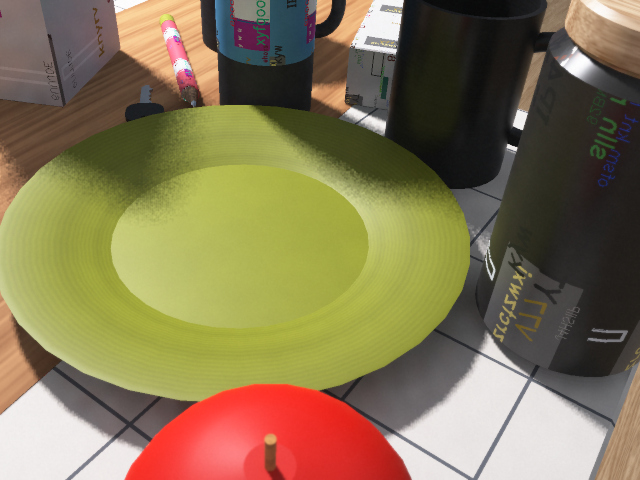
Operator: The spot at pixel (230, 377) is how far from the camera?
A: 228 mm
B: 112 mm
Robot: A
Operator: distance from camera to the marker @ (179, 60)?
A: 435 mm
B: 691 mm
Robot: A
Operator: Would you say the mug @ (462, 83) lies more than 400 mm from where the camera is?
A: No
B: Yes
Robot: A
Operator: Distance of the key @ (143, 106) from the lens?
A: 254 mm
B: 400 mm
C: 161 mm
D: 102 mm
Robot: B
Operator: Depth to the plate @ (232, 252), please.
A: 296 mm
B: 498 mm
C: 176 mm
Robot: A
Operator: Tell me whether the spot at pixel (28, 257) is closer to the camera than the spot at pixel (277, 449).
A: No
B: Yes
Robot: A
